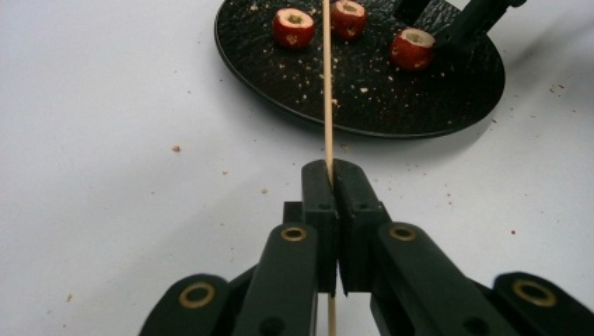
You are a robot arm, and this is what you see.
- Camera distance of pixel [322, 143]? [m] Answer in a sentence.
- In camera coordinates, pixel [322, 143] has a depth of 0.185m.
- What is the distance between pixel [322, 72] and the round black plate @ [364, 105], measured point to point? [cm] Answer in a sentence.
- A string stretched from pixel [322, 72] to the round black plate @ [364, 105] would measure 4.1cm.
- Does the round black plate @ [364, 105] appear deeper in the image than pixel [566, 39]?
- no
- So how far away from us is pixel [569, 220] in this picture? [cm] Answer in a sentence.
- The range from the camera to pixel [569, 220] is 17.0cm.
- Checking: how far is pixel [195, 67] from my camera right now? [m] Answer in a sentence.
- The range from the camera to pixel [195, 67] is 0.213m.
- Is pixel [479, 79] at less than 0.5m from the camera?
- yes
